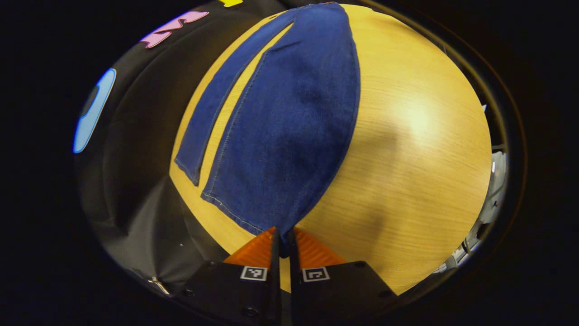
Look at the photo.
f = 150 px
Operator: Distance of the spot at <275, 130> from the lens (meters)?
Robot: ~0.144 m.
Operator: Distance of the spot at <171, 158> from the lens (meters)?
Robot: ~0.409 m.
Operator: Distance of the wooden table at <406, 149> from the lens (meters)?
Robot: ~0.081 m.
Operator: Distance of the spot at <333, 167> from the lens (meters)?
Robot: ~0.112 m.
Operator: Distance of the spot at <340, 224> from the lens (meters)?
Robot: ~0.104 m.
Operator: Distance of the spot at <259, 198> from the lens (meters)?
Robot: ~0.149 m.
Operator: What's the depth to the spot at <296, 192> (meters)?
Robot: ~0.127 m.
